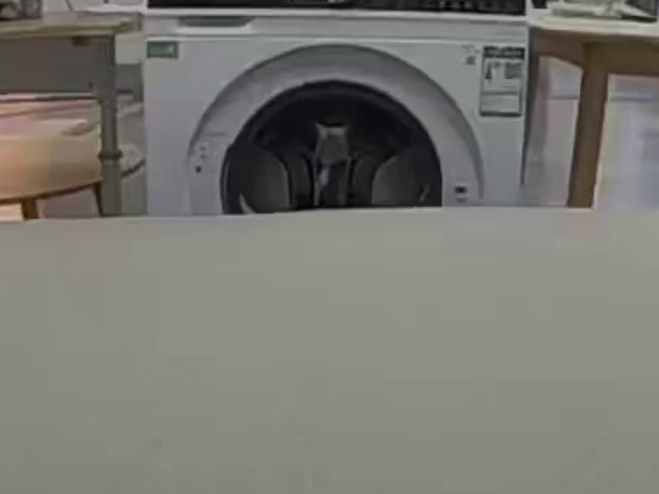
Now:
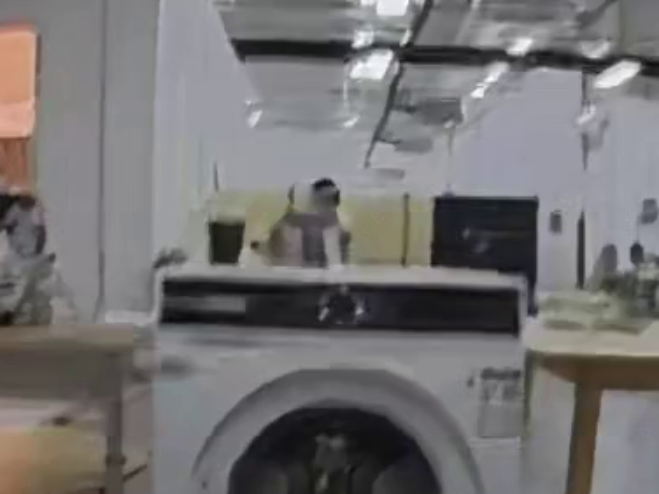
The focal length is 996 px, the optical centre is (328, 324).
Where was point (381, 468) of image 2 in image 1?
[383, 160]
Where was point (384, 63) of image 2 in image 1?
out of view
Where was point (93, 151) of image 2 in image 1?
out of view
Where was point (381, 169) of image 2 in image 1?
out of view
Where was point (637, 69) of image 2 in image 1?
out of view
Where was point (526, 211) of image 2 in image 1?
out of view
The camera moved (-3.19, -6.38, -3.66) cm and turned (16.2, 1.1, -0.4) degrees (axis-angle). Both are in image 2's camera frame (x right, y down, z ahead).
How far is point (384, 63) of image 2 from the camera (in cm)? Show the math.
Same point in image 1: out of view, so can't triangulate
Estimated depth ≈ 832.2 cm
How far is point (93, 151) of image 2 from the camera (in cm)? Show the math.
Same point in image 1: out of view, so can't triangulate
Estimated depth ≈ 638.0 cm
